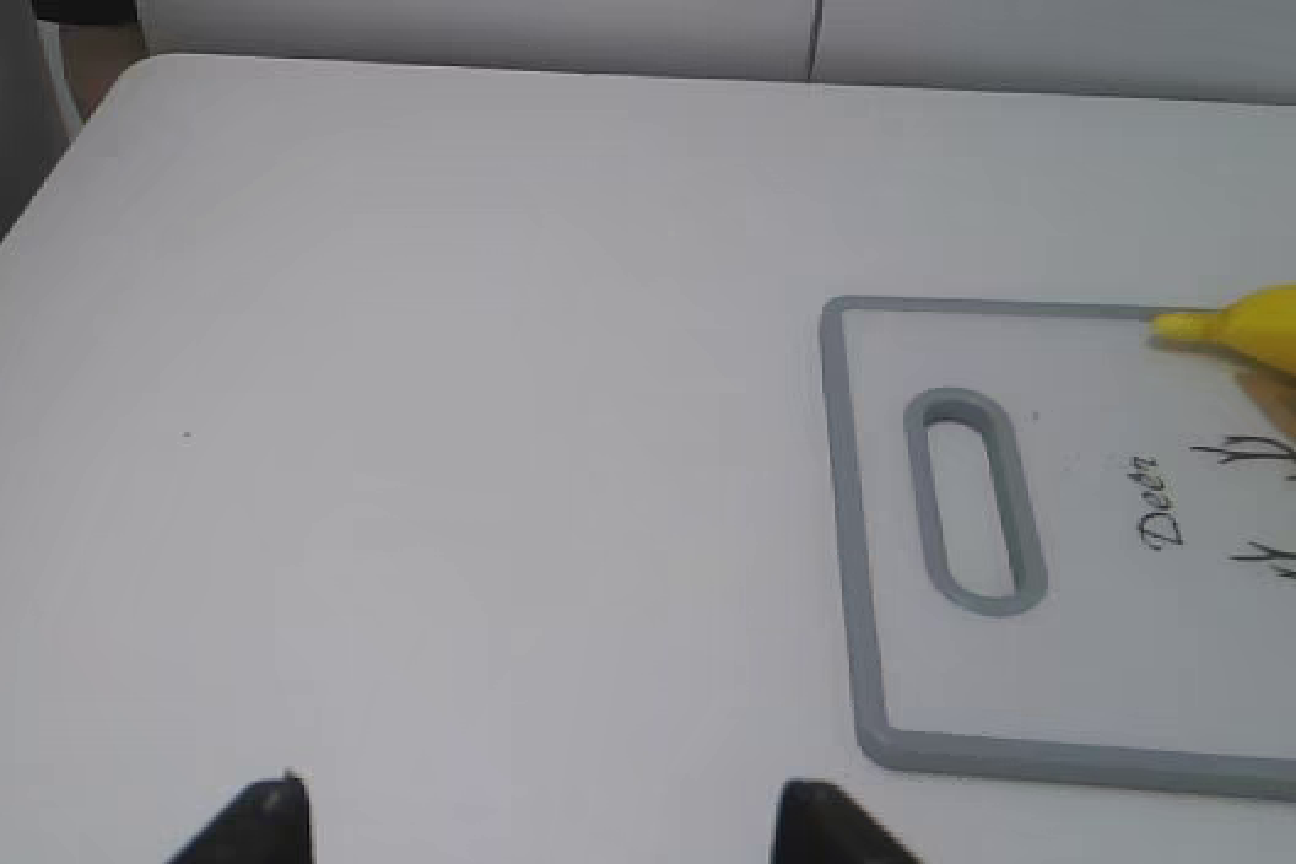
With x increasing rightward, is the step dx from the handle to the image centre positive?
No.
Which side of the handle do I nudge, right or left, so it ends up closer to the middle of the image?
Right.
